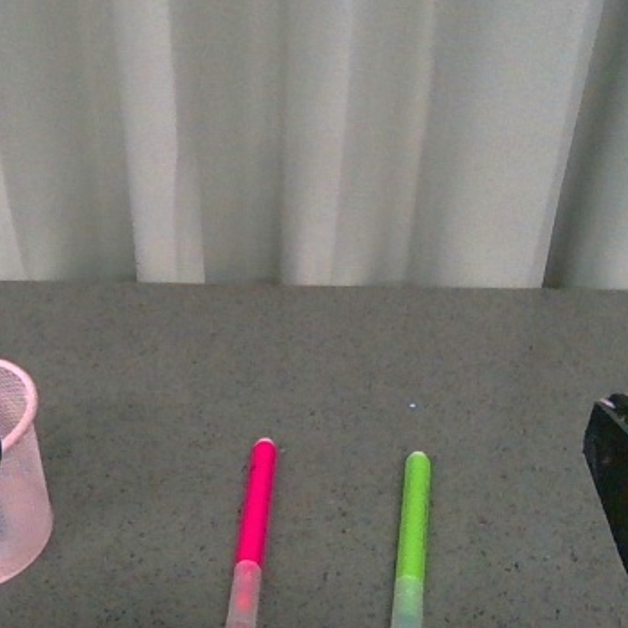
<question>To set a cup down right next to the pink cup, which side of the image should it go on, right or left?</question>
<answer>left</answer>
<question>Would shifting the gripper slightly leftward, as seen by the camera, bring it nearer to the pink cup?</question>
<answer>yes</answer>
